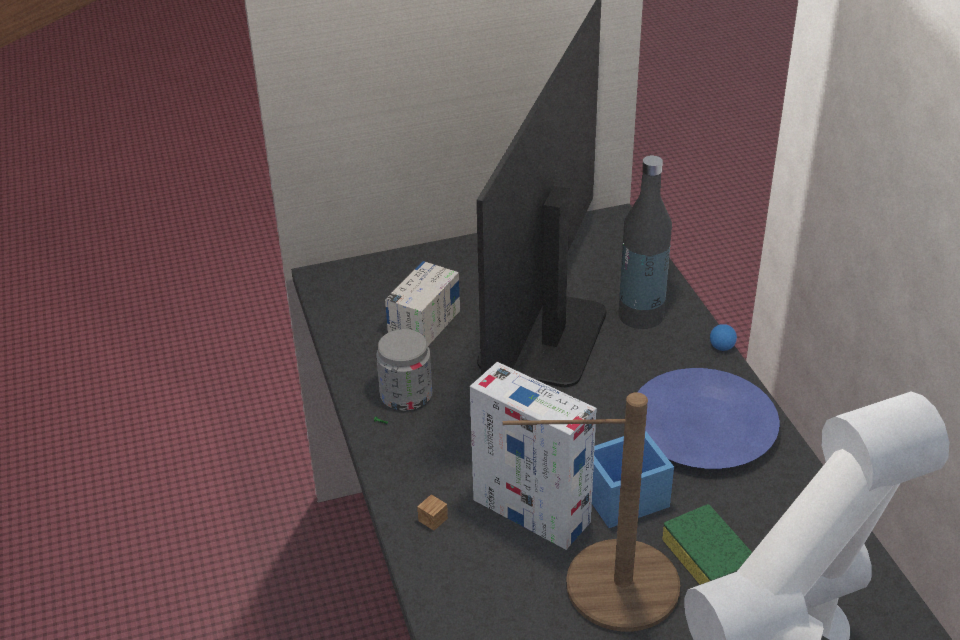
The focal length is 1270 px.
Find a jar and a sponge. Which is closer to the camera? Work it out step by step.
Jar: pixel (404, 369), depth ≈ 190.1 cm
Sponge: pixel (705, 544), depth ≈ 168.9 cm
Compare the depths: 168.9 < 190.1
Closer: sponge
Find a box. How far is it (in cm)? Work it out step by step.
Location: (424, 301)
Edge pixels: (402, 283), (447, 324)
Apparent size = √((447 − 402)² + (324 − 283)²) = 61 px
Actual size ≈ 10.4 cm
Distance = focal length × actual size ÷ apparent size = 1270 × 10.4 ÷ 61 = 216.5 cm
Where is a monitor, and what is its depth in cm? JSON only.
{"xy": [540, 225], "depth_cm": 190.3}
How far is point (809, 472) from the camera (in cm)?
183.7
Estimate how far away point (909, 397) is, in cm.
131.6
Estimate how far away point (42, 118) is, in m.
3.96
